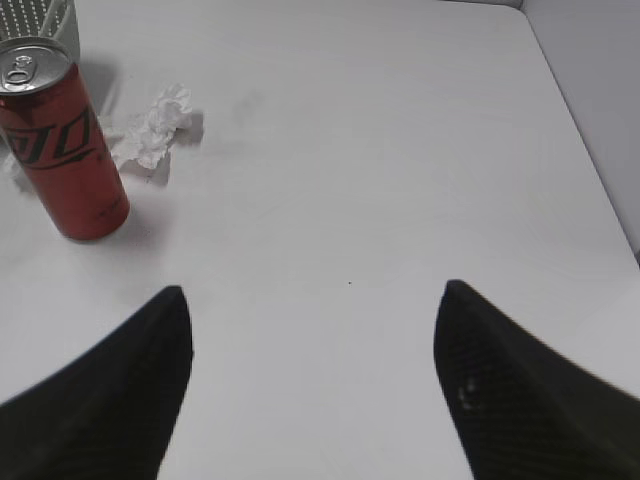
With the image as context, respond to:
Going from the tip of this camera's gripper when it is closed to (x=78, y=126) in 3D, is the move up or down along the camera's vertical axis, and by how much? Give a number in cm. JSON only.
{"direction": "up", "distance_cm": 8.4}

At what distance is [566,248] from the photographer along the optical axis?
40.4 cm

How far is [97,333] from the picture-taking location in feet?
1.08

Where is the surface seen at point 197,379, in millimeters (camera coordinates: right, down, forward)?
(-80, 101, 315)

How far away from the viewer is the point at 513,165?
0.46 meters

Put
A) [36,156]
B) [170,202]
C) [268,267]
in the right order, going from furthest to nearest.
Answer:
[170,202]
[268,267]
[36,156]

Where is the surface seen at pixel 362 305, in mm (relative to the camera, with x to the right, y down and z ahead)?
(29, 61, 357)

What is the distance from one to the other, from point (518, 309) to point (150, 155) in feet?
1.03

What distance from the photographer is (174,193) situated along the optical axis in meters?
0.41

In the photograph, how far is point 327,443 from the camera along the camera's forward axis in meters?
0.30

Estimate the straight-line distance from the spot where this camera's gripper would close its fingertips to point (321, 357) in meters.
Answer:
0.22

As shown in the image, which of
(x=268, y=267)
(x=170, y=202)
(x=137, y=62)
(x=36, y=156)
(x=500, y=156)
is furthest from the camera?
(x=137, y=62)

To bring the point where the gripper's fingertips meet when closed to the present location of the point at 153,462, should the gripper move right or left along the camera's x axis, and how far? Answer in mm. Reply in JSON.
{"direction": "left", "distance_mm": 32}

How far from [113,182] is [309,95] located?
0.737 ft

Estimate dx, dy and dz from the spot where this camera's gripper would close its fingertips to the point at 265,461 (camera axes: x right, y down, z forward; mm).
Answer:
(-32, 114, 167)

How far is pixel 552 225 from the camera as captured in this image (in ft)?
1.37

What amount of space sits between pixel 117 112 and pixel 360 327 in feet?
1.01

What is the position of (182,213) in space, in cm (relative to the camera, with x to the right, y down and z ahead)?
(-11.3, -0.7, 39.7)

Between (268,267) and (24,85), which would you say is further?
(268,267)

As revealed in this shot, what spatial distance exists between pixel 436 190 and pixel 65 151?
0.29m

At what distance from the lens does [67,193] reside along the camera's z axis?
332 millimetres

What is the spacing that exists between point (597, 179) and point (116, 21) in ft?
1.74

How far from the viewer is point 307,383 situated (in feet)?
1.04

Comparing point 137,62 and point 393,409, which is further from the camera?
point 137,62

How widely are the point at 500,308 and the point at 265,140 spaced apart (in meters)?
0.25

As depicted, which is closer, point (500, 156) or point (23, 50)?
point (23, 50)

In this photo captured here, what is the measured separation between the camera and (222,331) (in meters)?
0.34
